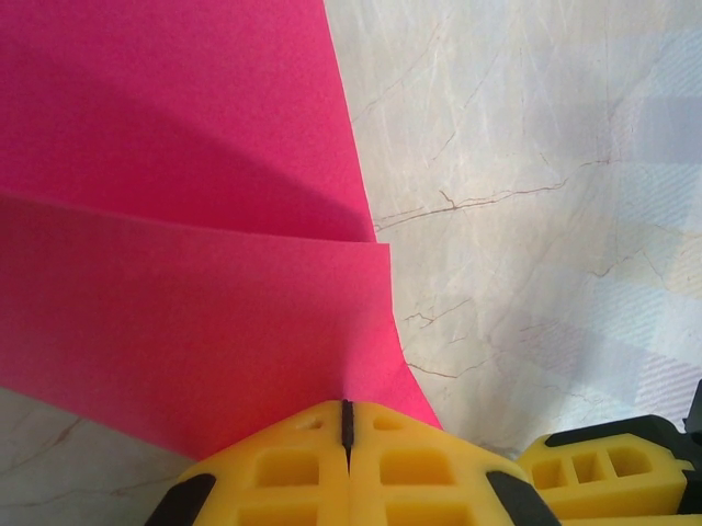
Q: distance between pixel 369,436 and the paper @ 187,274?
41 mm.
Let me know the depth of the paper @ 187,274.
64 mm.
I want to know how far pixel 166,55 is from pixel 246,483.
60 mm.
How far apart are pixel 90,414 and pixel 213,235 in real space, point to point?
31 mm.
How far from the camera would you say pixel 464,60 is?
95 mm.
